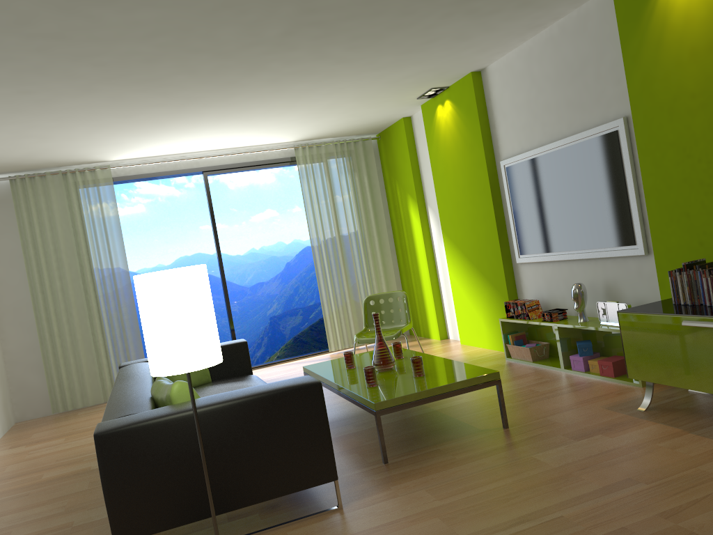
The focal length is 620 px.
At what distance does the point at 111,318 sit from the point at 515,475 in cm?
519

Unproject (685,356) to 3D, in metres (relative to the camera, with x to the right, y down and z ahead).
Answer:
(1.73, 0.47, 3.24)

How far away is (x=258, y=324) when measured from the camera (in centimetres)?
1361

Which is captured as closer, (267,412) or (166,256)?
(267,412)

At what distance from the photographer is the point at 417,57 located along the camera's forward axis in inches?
194

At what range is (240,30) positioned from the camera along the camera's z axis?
3766mm

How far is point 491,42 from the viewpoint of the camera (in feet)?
15.9

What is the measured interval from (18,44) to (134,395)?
6.70ft

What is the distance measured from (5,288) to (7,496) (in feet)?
10.6

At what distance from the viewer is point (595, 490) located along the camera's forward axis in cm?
267

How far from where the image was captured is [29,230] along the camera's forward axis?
259 inches

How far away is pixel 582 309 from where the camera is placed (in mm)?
4661

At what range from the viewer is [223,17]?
352 centimetres

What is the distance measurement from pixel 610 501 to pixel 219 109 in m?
4.39

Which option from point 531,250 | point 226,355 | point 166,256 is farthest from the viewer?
point 166,256

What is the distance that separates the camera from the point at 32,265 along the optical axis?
6.57 m

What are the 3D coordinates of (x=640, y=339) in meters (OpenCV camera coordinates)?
(1.62, 0.41, 3.52)

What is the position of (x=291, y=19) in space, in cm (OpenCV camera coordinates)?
(-39, -149, 373)

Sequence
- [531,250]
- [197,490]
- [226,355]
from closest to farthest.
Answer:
[197,490] → [226,355] → [531,250]

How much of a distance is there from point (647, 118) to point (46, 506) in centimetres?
436

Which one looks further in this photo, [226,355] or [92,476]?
[226,355]

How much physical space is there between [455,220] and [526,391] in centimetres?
244

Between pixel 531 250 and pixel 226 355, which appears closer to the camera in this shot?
pixel 226 355
